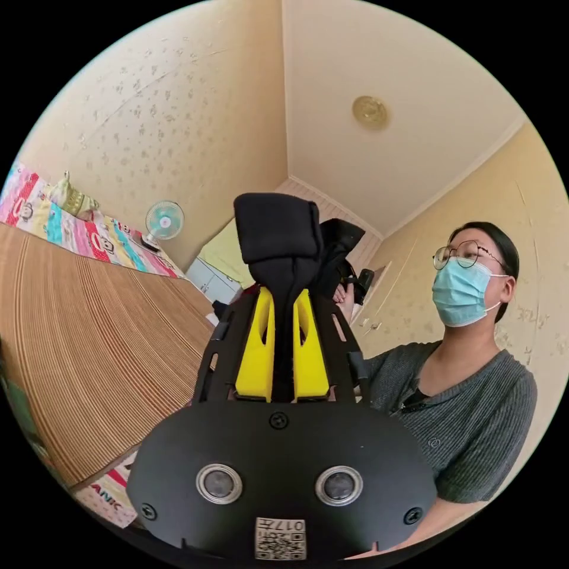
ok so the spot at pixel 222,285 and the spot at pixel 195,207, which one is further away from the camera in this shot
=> The spot at pixel 222,285
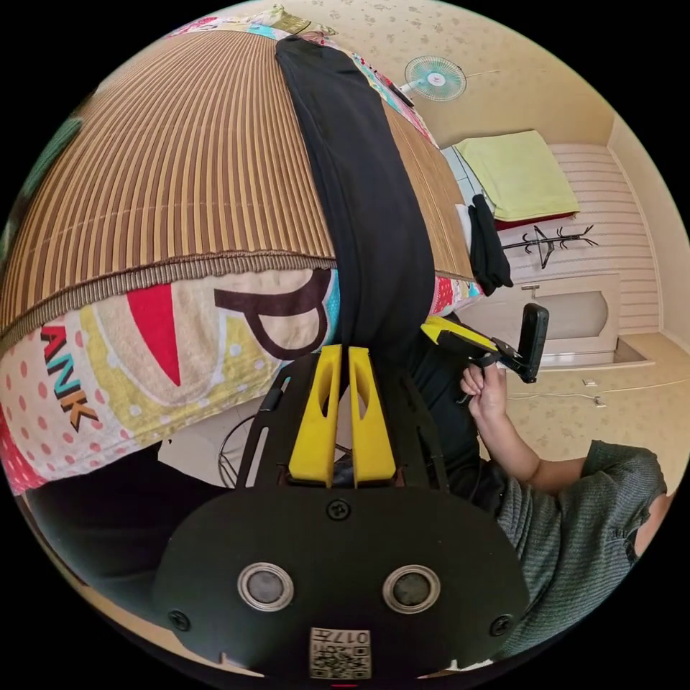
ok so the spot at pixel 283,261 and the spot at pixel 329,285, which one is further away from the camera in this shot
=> The spot at pixel 329,285
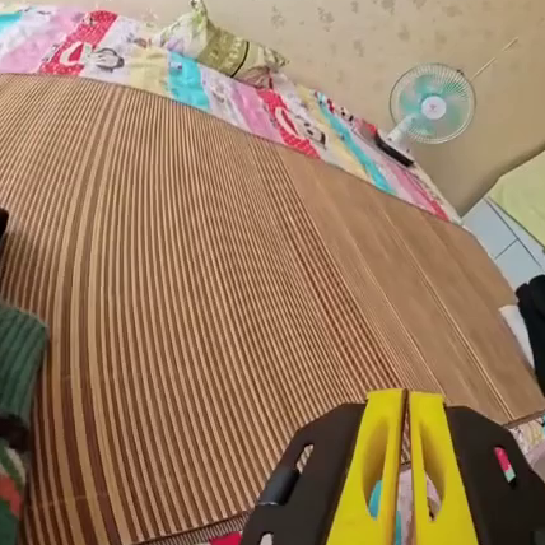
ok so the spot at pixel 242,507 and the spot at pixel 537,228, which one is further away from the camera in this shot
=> The spot at pixel 537,228
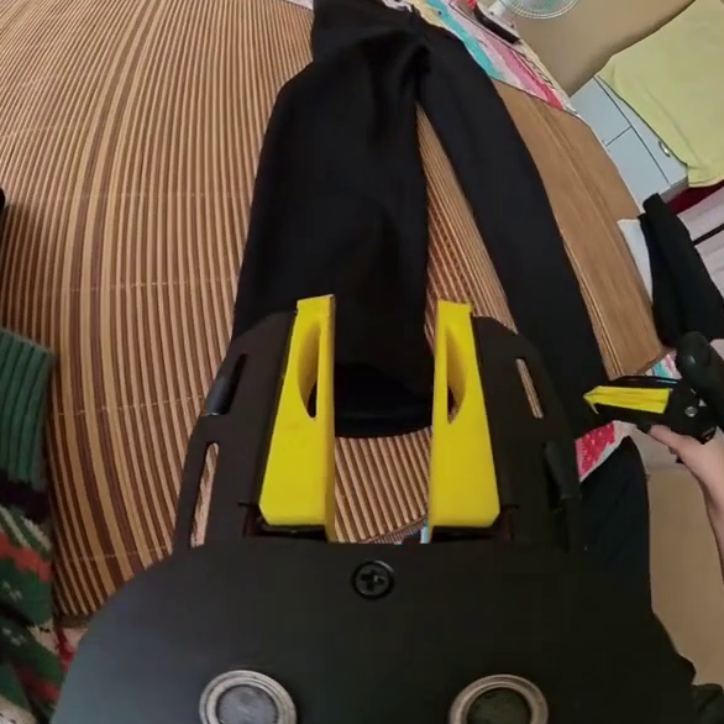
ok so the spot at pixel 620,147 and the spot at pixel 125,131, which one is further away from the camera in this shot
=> The spot at pixel 620,147
